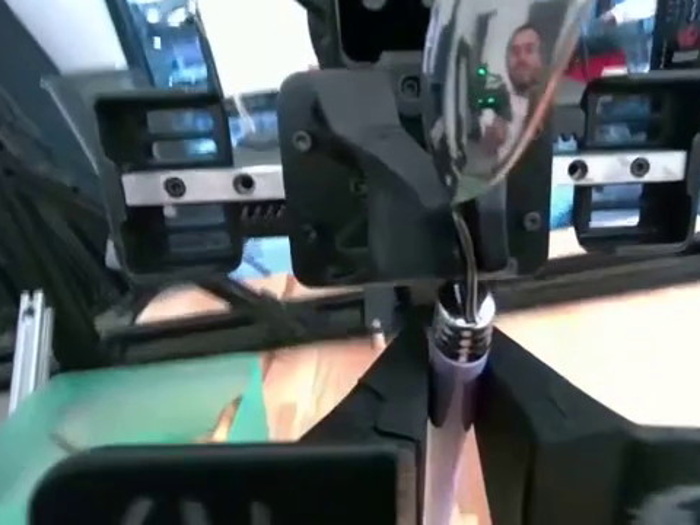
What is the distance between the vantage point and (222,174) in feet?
0.46

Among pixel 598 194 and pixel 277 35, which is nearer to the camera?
pixel 598 194

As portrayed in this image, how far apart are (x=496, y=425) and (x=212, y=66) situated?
3.33 metres

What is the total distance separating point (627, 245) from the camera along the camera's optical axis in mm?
143

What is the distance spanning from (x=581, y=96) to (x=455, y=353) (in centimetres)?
10.4

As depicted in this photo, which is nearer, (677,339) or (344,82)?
(344,82)

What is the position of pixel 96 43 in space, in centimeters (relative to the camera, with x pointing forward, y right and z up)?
(294.6, -147.7, 129.3)

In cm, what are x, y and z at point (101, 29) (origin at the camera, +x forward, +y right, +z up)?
(293.6, -144.8, 136.7)

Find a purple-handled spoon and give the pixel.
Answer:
[470, 161]

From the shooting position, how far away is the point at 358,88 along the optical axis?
4.55 inches

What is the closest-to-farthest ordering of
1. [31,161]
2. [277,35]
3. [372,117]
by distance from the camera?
[372,117]
[31,161]
[277,35]

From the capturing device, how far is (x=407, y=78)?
127 millimetres

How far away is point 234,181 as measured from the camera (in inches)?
5.54

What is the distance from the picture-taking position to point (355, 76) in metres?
0.12

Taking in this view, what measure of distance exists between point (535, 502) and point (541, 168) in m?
0.09

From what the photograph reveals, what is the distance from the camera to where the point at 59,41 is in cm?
285.8

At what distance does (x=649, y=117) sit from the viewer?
0.14m

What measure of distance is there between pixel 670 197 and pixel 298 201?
0.384 feet
